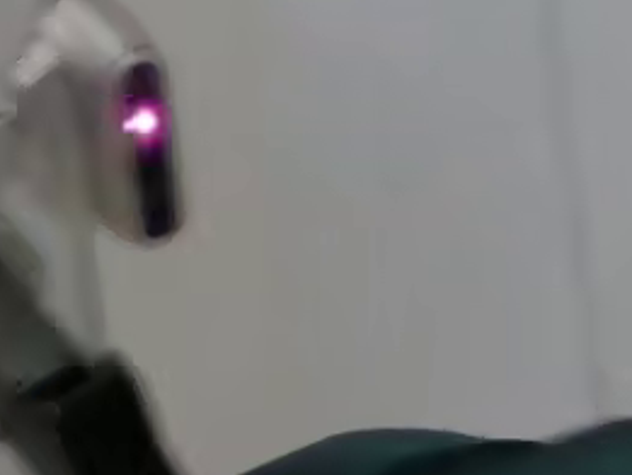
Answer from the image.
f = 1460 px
(1) how much farther is the spot at pixel (454,364) compared to the spot at pixel (608,333)
(A) 14 cm
(B) 7 cm
Solution: A
(2) how much farther is the spot at pixel (378,272) compared to the spot at pixel (599,39)
(A) 22 cm
(B) 16 cm
(C) 31 cm
Solution: A
(3) how much farther is the spot at pixel (194,255) compared to the spot at pixel (621,54)
(A) 77 cm
(B) 50 cm
(C) 117 cm
Solution: B
(4) How far does the spot at pixel (313,10) lie from the point of view of this shot?
(A) 104 cm
(B) 51 cm
Solution: A
(5) how far away is the spot at pixel (378,272) from the spot at pixel (454,364)
(A) 18 cm
(B) 10 cm
Solution: B
(6) Straight-line distance, the spot at pixel (599,39) to the spot at pixel (194,255)?
(A) 30 cm
(B) 9 cm
(C) 56 cm
(D) 16 cm
Solution: C
(7) Measure the straight-line distance from the spot at pixel (313,10) to the spot at pixel (608,333).
(A) 36 cm
(B) 17 cm
Solution: A
